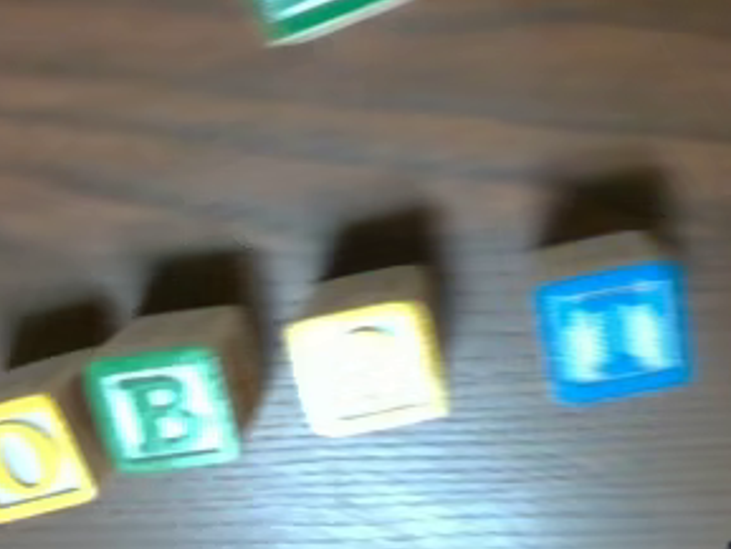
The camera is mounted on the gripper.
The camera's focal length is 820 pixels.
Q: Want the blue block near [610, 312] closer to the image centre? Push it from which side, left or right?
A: right
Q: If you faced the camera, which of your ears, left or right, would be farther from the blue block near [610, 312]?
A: right
